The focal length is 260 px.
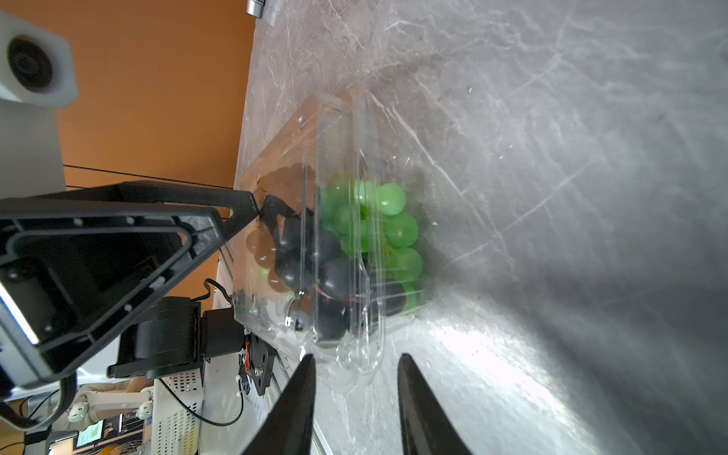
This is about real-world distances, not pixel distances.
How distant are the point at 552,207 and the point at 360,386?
0.170 metres

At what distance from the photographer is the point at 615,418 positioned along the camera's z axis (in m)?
0.094

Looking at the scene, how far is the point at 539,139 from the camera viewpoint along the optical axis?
0.379 ft

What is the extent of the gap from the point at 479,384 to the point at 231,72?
0.666 meters

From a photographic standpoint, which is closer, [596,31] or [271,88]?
[596,31]

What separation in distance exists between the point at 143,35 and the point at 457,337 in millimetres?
684

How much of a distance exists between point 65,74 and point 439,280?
0.712 ft

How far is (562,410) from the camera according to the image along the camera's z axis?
10.5 centimetres

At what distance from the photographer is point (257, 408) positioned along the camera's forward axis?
0.366 m

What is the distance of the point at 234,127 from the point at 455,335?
2.050 feet

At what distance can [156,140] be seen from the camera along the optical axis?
20.22 inches

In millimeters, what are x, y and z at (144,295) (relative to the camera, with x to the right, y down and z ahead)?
(-95, 27, 107)

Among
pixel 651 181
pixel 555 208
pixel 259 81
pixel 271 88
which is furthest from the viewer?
pixel 259 81

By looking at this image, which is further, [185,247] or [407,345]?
[407,345]

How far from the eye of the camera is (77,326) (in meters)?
0.098

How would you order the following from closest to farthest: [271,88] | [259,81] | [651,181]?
[651,181]
[271,88]
[259,81]

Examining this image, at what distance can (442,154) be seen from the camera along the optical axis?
0.153 meters

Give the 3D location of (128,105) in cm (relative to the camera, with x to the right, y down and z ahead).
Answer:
(-45.7, -22.1, 47.5)

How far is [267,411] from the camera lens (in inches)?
13.27

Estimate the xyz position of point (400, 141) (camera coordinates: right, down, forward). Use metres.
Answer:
(0.025, -0.057, 0.180)

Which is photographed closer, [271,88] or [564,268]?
[564,268]

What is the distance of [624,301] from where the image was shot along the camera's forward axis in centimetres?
9.3

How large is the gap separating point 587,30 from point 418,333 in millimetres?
156
